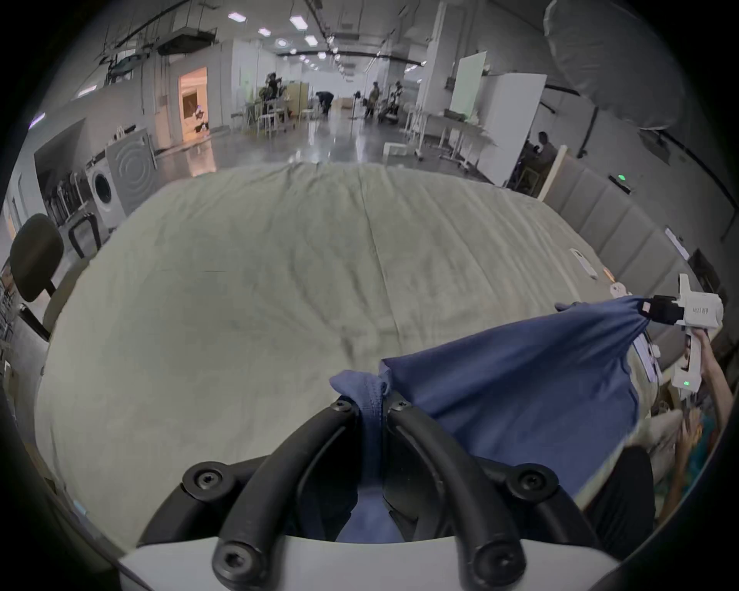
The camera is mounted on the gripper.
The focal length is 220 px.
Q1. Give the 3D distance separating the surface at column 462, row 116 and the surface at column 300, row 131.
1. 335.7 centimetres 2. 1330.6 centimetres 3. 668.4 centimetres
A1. 1

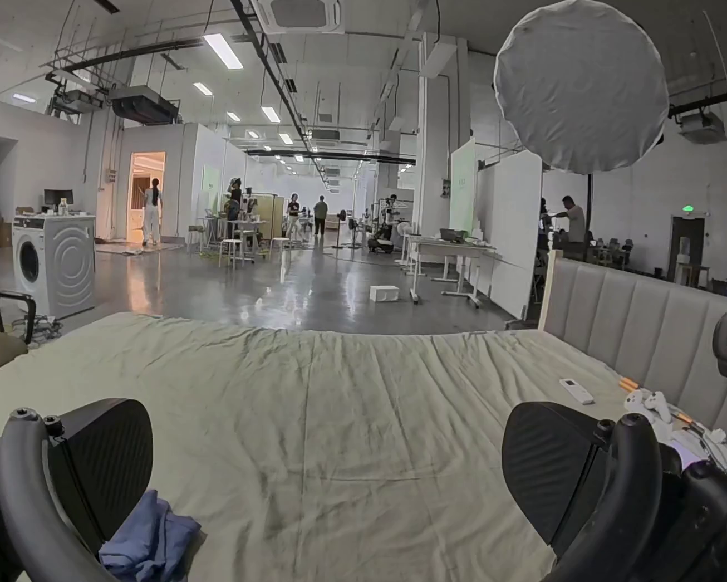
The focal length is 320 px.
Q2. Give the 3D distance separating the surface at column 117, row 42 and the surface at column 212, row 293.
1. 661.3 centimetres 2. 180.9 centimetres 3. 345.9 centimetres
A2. 1

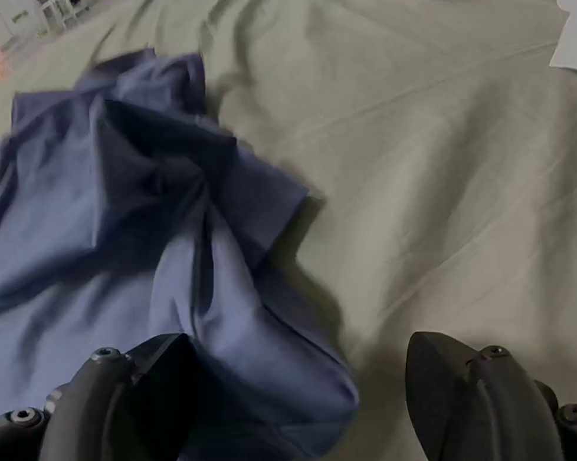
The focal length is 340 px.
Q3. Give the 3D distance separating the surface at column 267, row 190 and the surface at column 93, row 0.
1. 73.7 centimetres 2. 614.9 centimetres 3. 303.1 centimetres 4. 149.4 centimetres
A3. 2

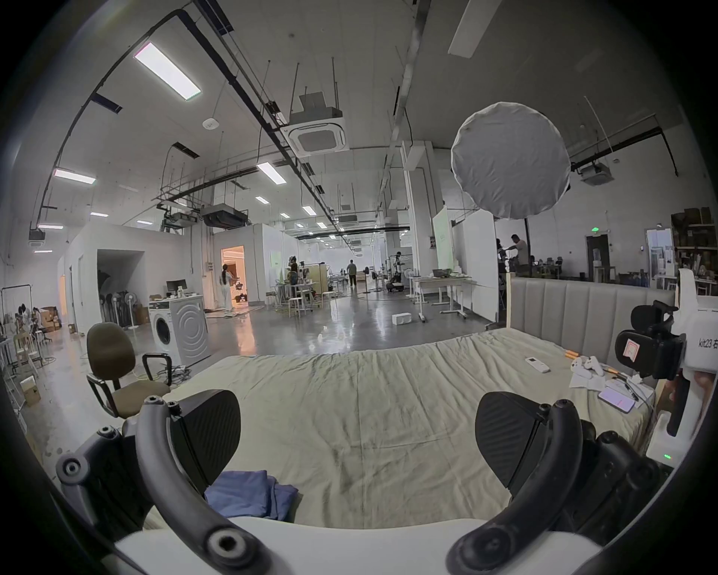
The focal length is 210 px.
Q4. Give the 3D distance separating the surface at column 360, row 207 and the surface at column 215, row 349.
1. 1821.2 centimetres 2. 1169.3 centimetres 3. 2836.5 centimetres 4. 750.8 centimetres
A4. 4

